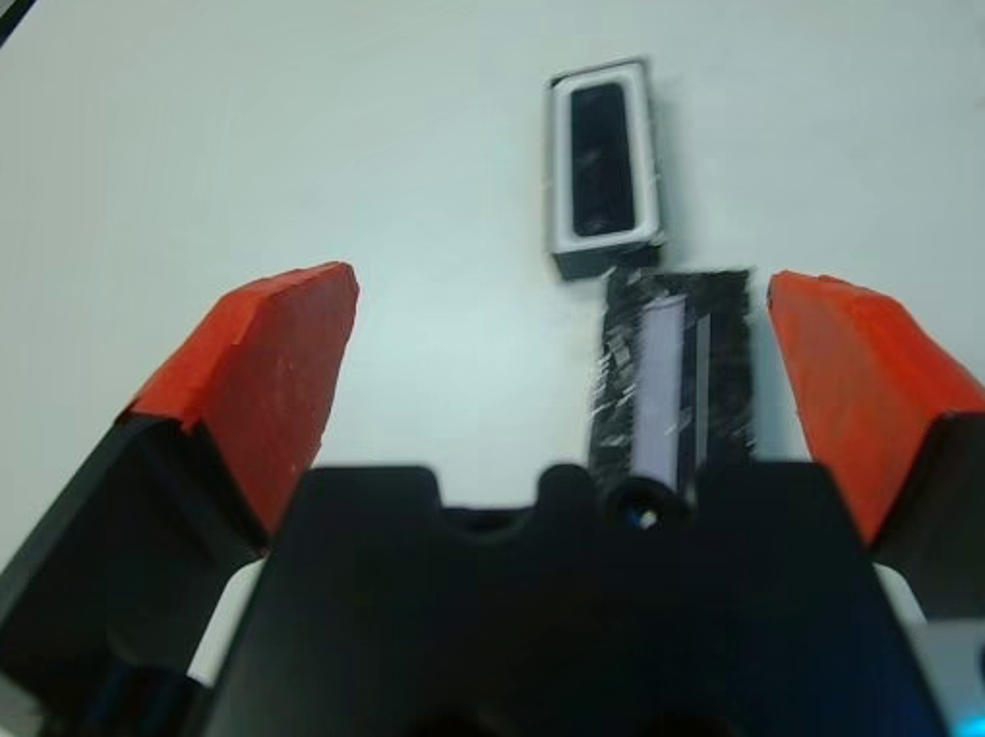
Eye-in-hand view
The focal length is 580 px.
In this image, is the box at <558, 171> narrower than 0.09 m?

yes

quick check: the box at <558, 171> or the lid at <668, 376> closer to cam?

the lid

